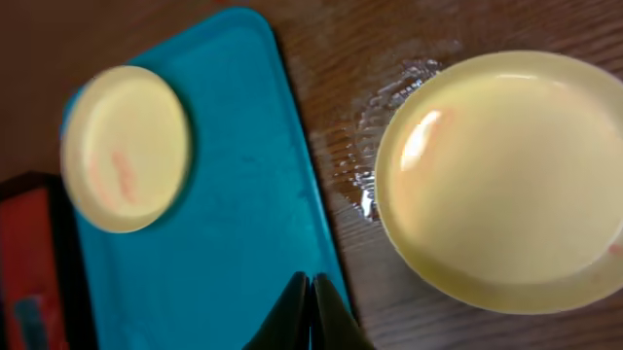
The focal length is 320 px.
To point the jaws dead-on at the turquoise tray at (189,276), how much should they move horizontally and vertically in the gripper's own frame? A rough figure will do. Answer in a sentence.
The gripper should go 129 mm to the left and 169 mm down.
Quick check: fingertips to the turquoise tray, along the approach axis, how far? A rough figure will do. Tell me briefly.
188 mm ahead.
